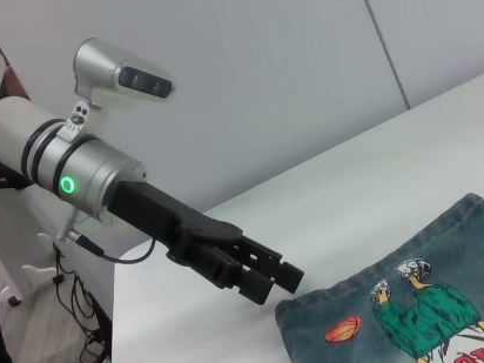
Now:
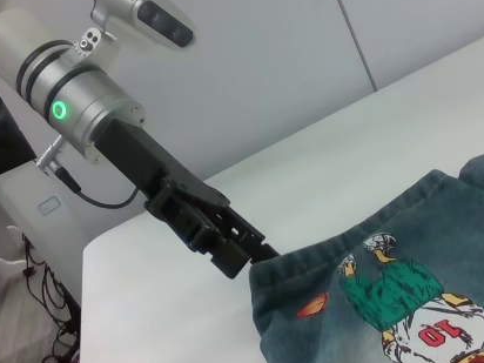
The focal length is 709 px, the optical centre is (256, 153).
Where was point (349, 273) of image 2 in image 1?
[383, 300]
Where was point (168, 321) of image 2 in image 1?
[199, 339]
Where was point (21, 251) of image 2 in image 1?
[51, 259]
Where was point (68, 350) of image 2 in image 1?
[96, 359]
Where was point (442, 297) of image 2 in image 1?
[478, 325]
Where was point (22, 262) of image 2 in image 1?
[52, 270]
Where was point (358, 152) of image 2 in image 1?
[391, 171]
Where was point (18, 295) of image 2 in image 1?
[47, 302]
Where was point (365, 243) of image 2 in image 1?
[399, 269]
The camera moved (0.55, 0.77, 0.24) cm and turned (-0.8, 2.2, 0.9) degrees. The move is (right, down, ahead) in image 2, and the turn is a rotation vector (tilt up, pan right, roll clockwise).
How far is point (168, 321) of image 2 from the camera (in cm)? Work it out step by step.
Same point in image 1: (199, 339)
Lens distortion: small
Corrected for the turn = (199, 339) rotated by (0.8, -2.2, -0.9) degrees = (175, 330)
Shift in y = 330 - 321 = 9 px, too small to triangulate
Estimated depth ≈ 56.8 cm
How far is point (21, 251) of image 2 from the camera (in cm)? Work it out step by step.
Same point in image 1: (51, 259)
Lens distortion: small
Corrected for the turn = (51, 259) rotated by (0.8, -2.2, -0.9) degrees = (23, 254)
Shift in y = 254 - 251 = 3 px, too small to triangulate
Estimated depth ≈ 246.2 cm
